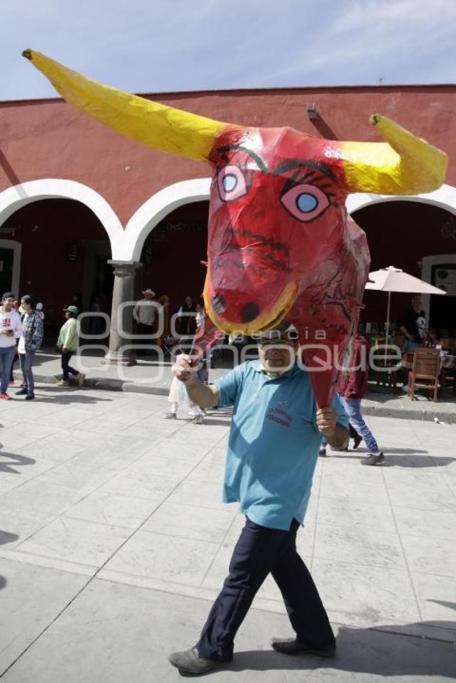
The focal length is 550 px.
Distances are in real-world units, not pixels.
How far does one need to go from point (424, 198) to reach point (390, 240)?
3.64 meters

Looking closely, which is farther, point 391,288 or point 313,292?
point 391,288

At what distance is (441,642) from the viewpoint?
274cm

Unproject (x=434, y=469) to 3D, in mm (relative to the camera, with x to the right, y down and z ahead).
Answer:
(2194, 1361, 5809)

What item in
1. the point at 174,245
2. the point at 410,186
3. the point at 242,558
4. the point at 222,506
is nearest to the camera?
the point at 410,186

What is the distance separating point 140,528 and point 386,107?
852cm

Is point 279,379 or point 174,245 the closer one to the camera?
point 279,379

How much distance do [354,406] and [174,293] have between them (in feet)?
29.9

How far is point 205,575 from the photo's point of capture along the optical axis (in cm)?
324

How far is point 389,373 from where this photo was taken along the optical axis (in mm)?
10172

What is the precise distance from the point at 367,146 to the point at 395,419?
6960 millimetres

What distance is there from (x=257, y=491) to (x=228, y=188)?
129 cm

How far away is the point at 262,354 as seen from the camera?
2.49 meters

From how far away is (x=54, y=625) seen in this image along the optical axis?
2.65 m

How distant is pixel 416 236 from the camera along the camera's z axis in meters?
12.8

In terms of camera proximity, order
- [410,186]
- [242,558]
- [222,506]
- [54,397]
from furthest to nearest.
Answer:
[54,397] > [222,506] > [242,558] > [410,186]

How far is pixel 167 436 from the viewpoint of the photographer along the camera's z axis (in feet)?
21.4

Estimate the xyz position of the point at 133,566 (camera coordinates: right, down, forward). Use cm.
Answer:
(-57, 135, 329)

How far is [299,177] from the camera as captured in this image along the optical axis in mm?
2078

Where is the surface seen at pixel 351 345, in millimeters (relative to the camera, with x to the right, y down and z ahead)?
(572, 20, 2545)

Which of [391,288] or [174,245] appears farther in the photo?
[174,245]

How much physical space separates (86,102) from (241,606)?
2.20m

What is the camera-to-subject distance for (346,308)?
7.79 ft
